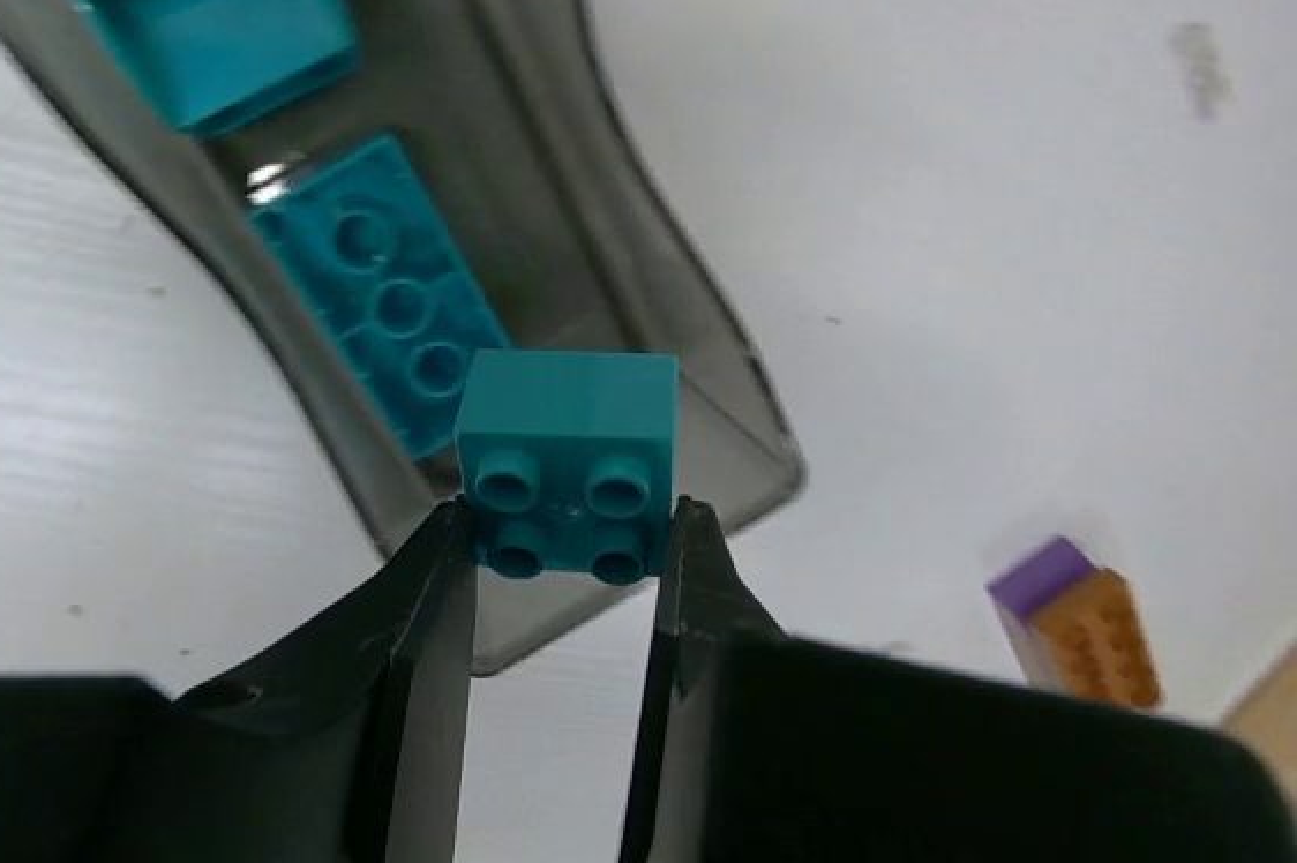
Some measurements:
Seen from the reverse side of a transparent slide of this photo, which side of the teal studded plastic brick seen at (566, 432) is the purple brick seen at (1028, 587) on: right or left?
left
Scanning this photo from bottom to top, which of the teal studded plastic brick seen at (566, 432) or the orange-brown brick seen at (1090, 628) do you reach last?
the teal studded plastic brick
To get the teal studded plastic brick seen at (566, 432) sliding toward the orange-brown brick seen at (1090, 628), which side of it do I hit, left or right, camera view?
left
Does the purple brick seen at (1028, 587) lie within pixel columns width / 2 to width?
yes
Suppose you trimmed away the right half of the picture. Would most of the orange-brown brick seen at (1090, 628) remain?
no
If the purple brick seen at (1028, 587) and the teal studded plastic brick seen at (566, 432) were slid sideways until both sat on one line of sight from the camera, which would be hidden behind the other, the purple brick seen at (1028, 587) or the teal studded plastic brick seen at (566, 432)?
the purple brick
